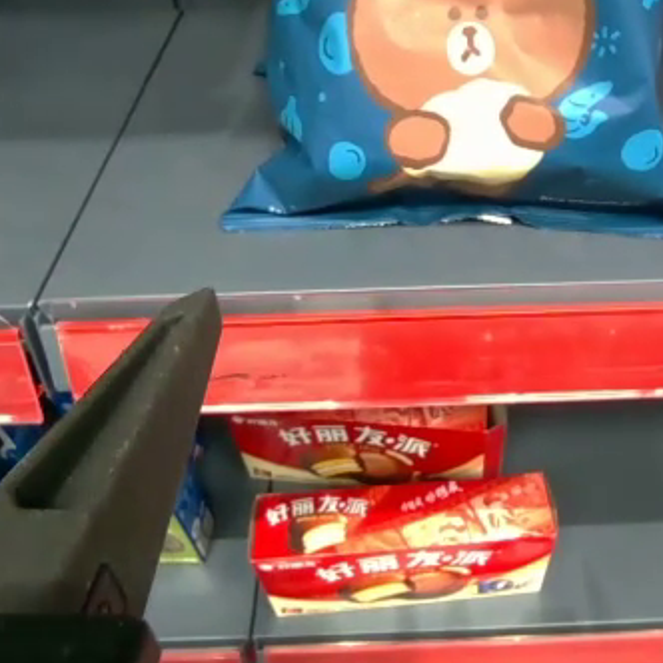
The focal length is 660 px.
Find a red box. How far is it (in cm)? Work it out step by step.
Position in the image: (358, 550)
Opposite edges: (252, 557), (556, 533)
Size in the image = sqrt((556 - 252)^2 + (557 - 533)^2) = 305 px
Physical size ≈ 23.2 cm
Depth = focal length * physical size / size in the image = 660 * 23.2 / 305 = 50.2 cm
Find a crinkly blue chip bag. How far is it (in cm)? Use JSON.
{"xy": [460, 82], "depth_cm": 23.8}
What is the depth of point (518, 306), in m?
0.264
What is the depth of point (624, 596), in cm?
58.9
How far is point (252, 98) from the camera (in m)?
0.358
